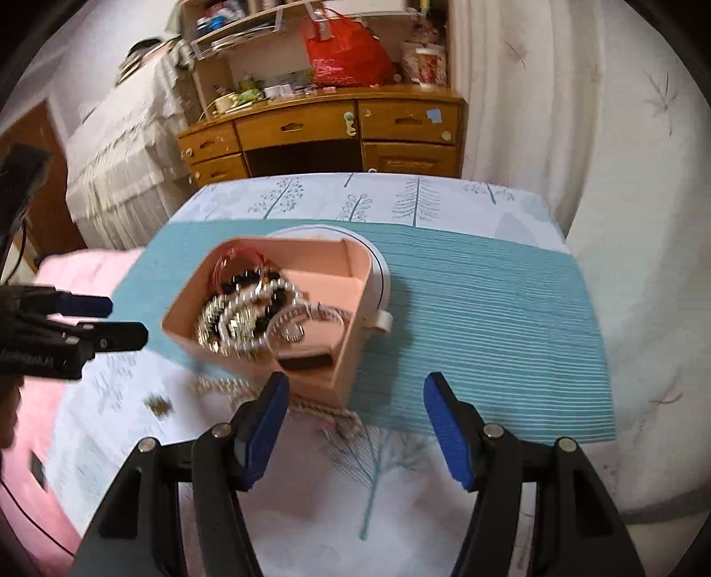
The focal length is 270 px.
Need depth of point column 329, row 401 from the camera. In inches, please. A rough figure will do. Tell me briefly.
From the lens, point column 329, row 401 is about 7 in away.
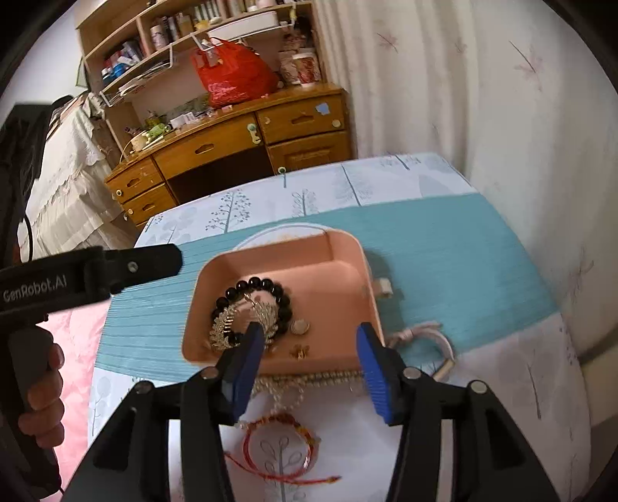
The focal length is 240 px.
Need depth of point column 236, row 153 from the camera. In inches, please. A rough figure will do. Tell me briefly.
From the lens, point column 236, row 153 is about 34 in away.
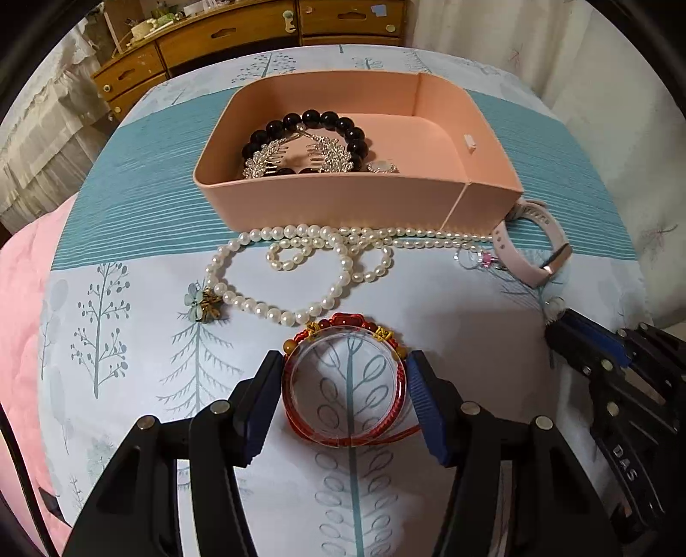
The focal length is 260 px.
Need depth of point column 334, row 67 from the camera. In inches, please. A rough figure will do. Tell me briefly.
From the lens, point column 334, row 67 is about 9 in away.
